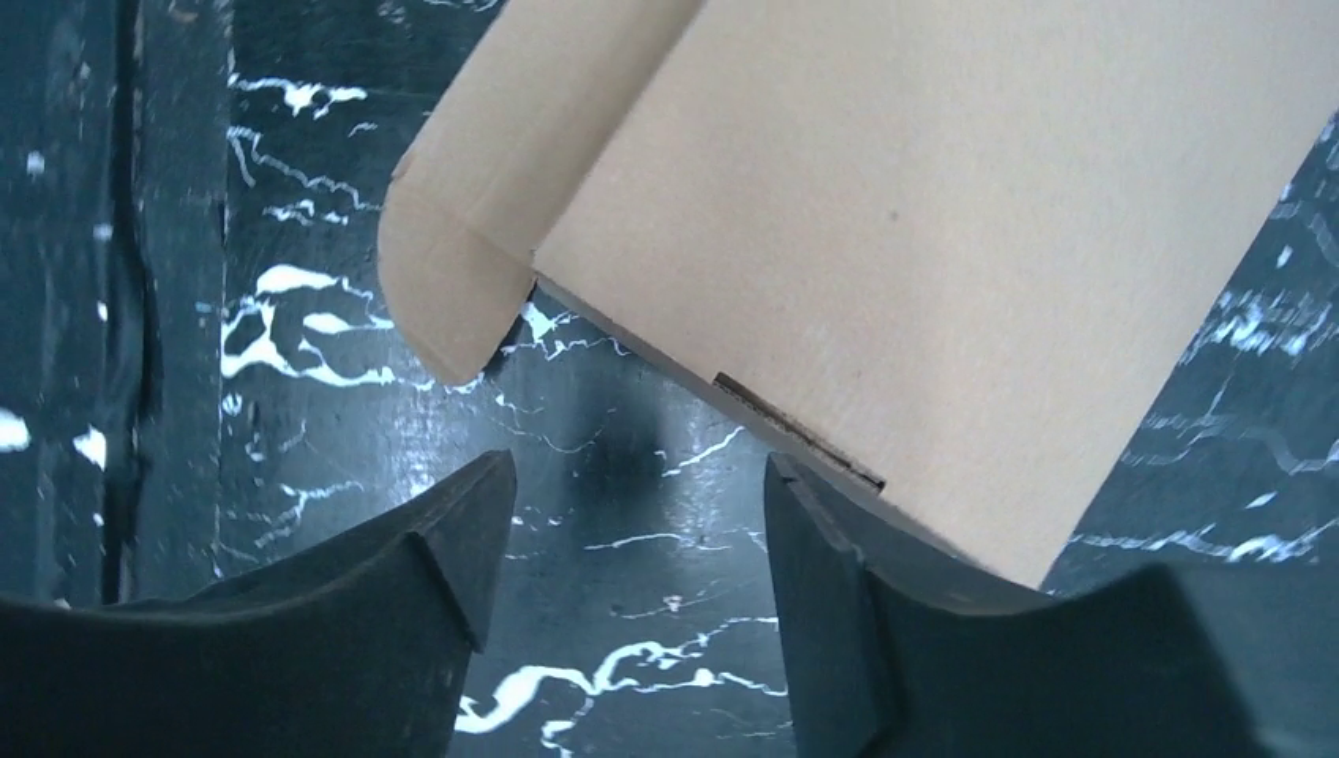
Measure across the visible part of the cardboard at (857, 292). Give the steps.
Physical size ≈ 26.0 cm
Edges: (387, 292), (1218, 292)
Apparent size = 1218 - 387 = 831 px
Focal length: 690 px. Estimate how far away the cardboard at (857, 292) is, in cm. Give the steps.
Distance = focal length * physical size / apparent size = 690 * 26.0 / 831 = 21.6 cm
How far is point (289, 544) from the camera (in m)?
0.241
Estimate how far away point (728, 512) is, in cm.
25.9
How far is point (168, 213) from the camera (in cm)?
23.8
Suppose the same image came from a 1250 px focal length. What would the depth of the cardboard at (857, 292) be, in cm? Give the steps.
Distance = focal length * physical size / apparent size = 1250 * 26.0 / 831 = 39.1 cm
